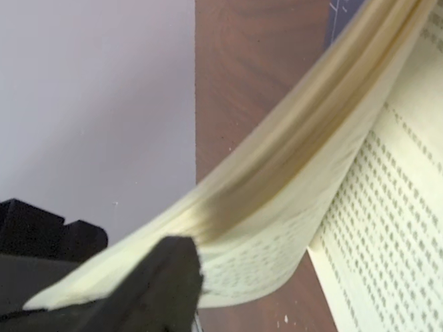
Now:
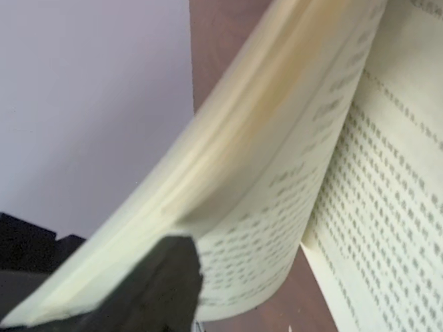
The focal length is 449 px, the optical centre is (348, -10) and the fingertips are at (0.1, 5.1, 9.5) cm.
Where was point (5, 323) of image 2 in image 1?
[28, 305]
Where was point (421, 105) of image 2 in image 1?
[440, 147]
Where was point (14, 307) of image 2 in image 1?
[38, 292]
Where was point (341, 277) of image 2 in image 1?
[347, 287]
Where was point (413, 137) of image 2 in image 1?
[430, 175]
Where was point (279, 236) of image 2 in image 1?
[288, 252]
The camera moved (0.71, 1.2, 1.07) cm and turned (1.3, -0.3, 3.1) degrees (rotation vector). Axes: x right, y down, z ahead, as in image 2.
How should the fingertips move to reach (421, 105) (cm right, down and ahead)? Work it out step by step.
Same point in image 1: (440, 147)
Lens distortion: small, but non-square pixels can throw off triangulation
Estimated depth ~ 12.7 cm
Right of the camera ~ 2.1 cm
Down from the camera ~ 3.0 cm
From the fingertips = (right, down, depth) - fingertips = (2.1, 3.0, 12.7) - (0.1, 5.1, 9.5) = (2.0, -2.1, 3.2) cm
Would the fingertips close on that exact spot? no
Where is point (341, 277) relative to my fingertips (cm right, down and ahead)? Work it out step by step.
Same point in image 1: (347, 287)
Lens distortion: small, but non-square pixels can throw off triangulation
Estimated depth ~ 16.9 cm
Right of the camera ~ -0.3 cm
Down from the camera ~ 10.1 cm
From the fingertips = (right, down, depth) - fingertips = (-0.3, 10.1, 16.9) - (0.1, 5.1, 9.5) = (-0.4, 5.0, 7.4) cm
Would the fingertips close on that exact spot? no
